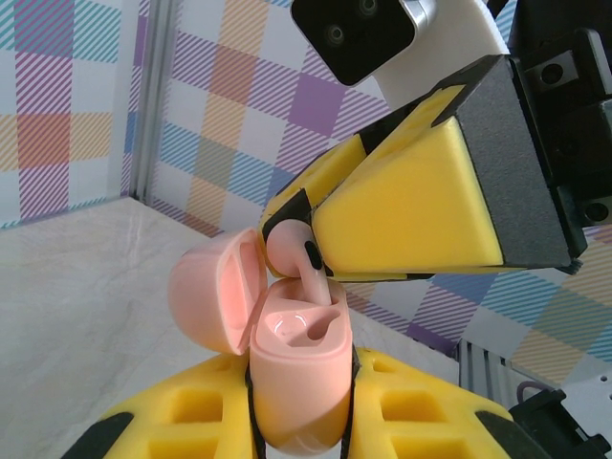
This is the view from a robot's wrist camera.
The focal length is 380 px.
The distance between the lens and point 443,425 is 60 mm.
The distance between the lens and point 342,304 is 89 mm.
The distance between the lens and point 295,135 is 692 mm.
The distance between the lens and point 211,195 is 799 mm.
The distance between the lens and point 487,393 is 562 mm.
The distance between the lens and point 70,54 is 590 mm.
